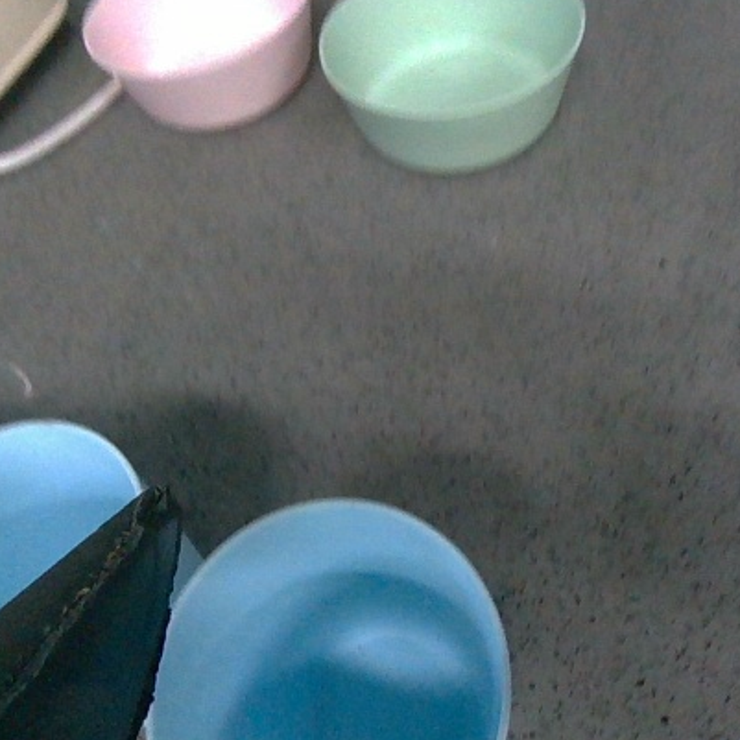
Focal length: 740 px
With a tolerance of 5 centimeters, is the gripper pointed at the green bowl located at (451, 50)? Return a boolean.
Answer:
True
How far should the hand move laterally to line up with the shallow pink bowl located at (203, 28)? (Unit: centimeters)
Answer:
Left: 12.1 centimeters.
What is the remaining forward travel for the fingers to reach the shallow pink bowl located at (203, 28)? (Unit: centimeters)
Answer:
38.1 centimeters.
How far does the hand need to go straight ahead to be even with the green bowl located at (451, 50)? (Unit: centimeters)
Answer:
33.4 centimeters.
